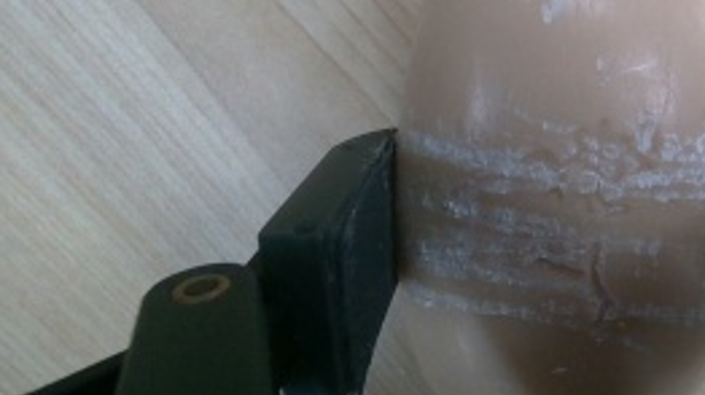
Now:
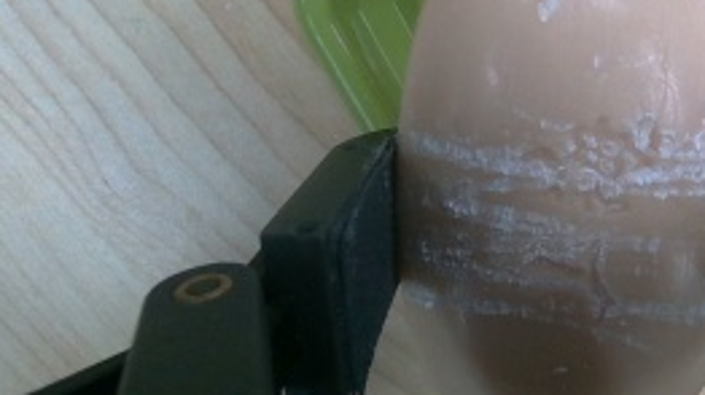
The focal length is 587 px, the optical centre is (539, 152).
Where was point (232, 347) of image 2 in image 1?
on the gripper
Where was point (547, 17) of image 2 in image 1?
moved
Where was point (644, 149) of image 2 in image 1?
moved
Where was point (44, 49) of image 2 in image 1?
out of view
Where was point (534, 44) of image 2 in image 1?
moved
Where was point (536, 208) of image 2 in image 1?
moved
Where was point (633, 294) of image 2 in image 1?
moved
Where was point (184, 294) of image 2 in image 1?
on the gripper
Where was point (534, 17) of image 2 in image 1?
moved
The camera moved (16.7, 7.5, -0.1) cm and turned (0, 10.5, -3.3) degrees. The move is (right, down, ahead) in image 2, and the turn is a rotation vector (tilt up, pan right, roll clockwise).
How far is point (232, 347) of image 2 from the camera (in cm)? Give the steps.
Match in image 1: it moves with the camera, so can't triangulate
Depth ≈ 5.6 cm
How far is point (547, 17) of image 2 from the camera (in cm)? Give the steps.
Match in image 1: it moved, so can't triangulate
Depth ≈ 7.0 cm
